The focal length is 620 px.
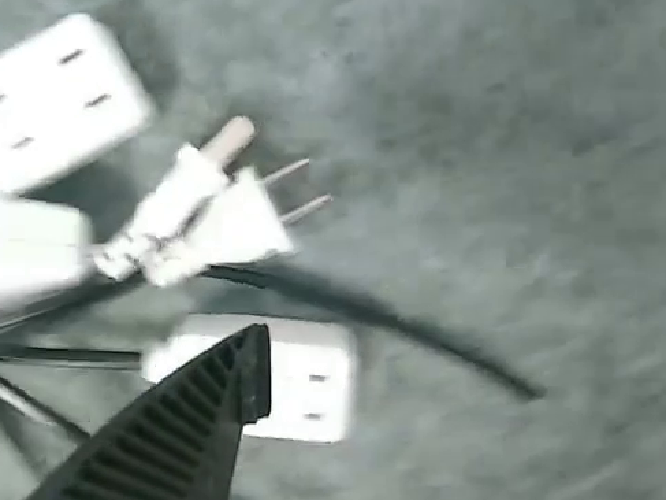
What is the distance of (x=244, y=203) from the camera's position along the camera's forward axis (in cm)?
17.4

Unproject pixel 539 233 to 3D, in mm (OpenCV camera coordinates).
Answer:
(61, -5, 186)

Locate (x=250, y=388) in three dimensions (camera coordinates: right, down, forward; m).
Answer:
(-0.015, 0.025, 0.114)

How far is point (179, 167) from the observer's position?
17.0 centimetres

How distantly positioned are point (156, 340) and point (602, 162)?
0.143 metres

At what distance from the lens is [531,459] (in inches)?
8.02

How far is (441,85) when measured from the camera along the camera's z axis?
17.5 centimetres

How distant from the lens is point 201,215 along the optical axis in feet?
0.574

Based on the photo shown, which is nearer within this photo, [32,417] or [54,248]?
[54,248]

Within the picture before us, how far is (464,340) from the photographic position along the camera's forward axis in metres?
0.194

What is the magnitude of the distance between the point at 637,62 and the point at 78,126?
15.3 centimetres

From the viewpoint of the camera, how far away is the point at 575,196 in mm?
183

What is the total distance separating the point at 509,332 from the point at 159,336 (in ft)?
0.356

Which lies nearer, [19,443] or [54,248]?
[54,248]

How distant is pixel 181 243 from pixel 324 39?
0.070m

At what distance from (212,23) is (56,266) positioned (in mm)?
79

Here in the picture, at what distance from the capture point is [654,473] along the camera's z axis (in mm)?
206

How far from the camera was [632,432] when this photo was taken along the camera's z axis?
0.664 ft

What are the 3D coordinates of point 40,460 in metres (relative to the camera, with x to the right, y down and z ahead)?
(-0.098, 0.070, 0.206)

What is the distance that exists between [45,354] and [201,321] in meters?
0.053
